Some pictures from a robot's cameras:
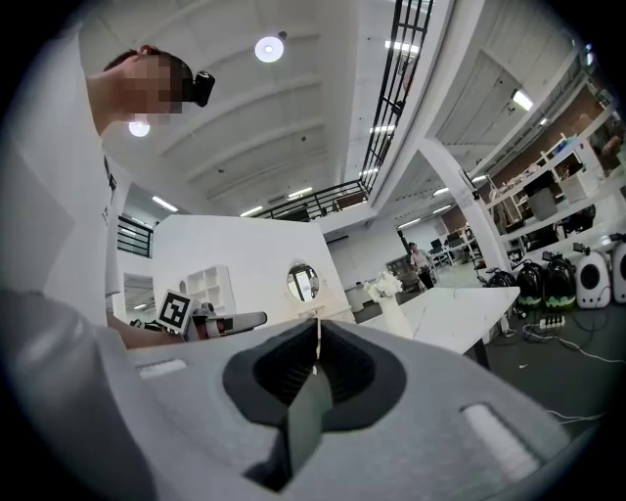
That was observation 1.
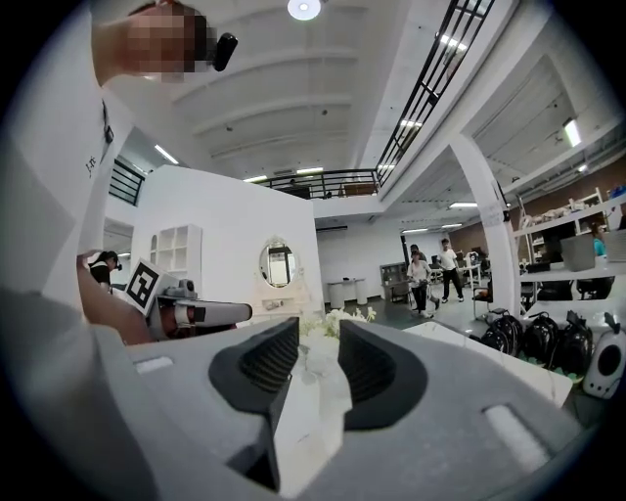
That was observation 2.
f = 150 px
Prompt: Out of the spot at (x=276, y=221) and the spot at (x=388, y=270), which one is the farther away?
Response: spot at (x=388, y=270)

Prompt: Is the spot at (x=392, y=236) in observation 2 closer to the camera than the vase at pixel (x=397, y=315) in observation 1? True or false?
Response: False

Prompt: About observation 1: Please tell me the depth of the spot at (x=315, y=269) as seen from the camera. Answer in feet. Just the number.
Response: 7.3

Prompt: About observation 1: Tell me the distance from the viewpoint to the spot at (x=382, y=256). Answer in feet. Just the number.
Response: 16.0

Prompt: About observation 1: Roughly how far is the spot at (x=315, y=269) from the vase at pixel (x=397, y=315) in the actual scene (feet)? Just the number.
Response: 5.8

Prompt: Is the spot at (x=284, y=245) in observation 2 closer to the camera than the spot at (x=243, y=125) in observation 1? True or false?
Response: True

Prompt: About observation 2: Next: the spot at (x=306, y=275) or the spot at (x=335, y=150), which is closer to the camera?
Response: spot at (x=306, y=275)

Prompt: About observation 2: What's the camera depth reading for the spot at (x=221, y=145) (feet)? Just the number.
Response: 15.1

